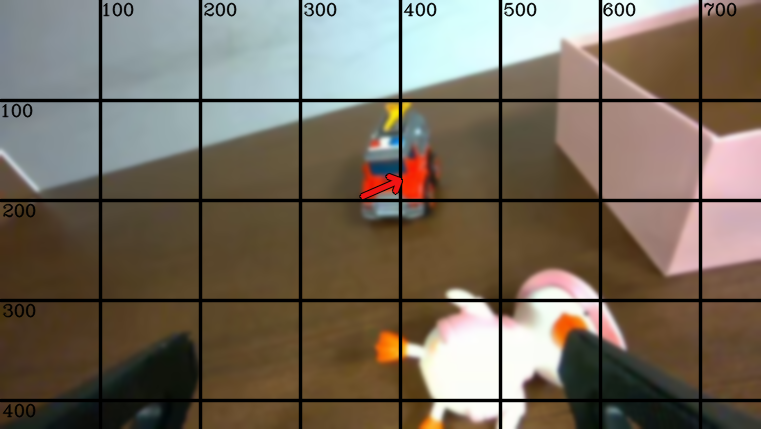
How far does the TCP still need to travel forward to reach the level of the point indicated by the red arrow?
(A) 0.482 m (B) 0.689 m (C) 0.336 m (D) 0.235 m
(D) 0.235 m
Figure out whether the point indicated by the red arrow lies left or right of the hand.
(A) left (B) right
(B) right
